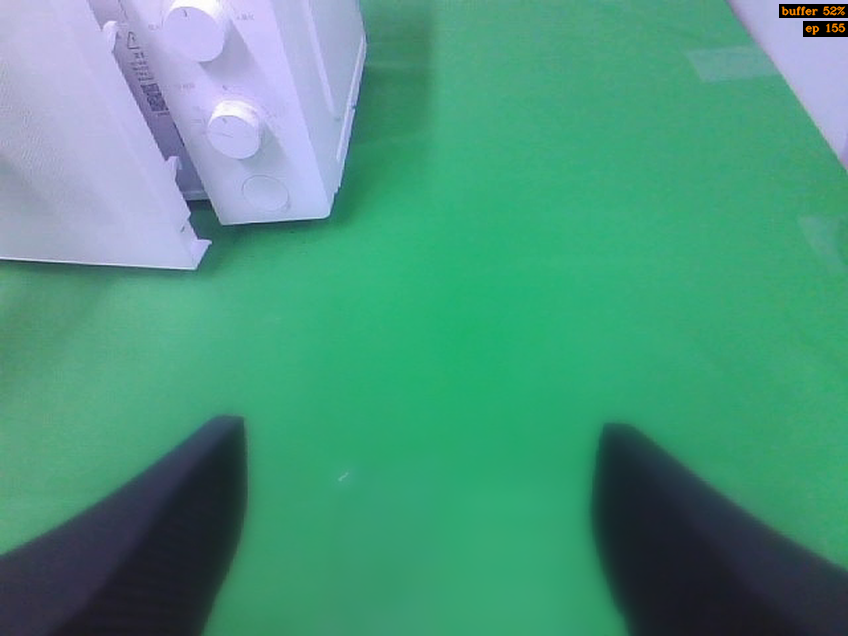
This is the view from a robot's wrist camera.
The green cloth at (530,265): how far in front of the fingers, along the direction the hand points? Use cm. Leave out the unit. 36.6
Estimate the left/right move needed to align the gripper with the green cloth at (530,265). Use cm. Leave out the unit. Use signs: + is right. +8.7
